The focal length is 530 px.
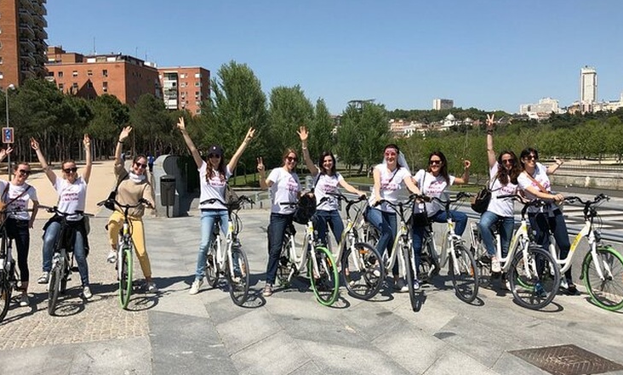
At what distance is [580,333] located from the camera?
5011 mm

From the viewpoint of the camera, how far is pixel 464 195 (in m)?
6.82

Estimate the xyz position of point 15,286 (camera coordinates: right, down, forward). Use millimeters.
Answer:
(-3339, 1124, 5940)

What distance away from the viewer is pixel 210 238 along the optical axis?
639 centimetres

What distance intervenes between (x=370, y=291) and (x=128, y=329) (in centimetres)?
268

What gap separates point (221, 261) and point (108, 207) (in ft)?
4.92

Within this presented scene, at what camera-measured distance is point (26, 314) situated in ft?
18.7

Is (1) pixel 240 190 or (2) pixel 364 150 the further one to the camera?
(2) pixel 364 150

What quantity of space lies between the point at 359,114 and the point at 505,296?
176ft

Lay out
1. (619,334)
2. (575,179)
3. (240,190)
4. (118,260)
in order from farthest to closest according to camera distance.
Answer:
1. (575,179)
2. (240,190)
3. (118,260)
4. (619,334)

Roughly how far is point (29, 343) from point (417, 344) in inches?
138

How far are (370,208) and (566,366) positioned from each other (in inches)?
119

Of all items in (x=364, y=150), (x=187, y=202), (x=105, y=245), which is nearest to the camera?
(x=105, y=245)

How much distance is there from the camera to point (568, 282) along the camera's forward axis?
21.2 ft

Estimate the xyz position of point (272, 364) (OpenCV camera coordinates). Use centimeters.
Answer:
(-32, 145, 432)

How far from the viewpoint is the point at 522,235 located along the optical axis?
19.6 ft

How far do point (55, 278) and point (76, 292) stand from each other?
1.08 metres

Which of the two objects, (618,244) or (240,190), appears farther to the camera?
(240,190)

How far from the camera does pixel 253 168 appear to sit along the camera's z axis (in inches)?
1851

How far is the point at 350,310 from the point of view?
18.9 ft

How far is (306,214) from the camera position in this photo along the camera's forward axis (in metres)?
6.16

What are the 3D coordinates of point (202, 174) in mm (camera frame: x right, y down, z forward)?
(-1293, -152, 6322)

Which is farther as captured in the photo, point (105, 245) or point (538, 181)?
point (105, 245)
